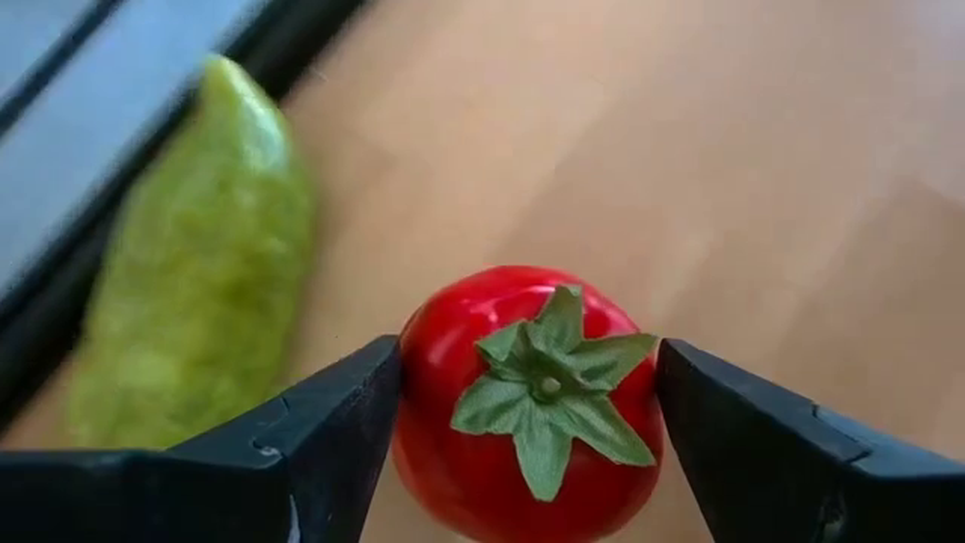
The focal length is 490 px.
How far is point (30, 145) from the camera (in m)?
0.19
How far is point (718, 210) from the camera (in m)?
0.16
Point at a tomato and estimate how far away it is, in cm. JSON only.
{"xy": [522, 400], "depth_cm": 9.2}
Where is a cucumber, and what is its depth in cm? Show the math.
Position in the image: (181, 272)
Endpoints: (110, 241), (300, 292)
Size in pixels = √((300 − 110)² + (292 − 241)²) = 197 px
Real size ≈ 5.8 cm
Distance = focal length × real size ÷ size in pixels = 490 × 5.8 ÷ 197 = 14.4 cm
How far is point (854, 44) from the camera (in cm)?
16.8
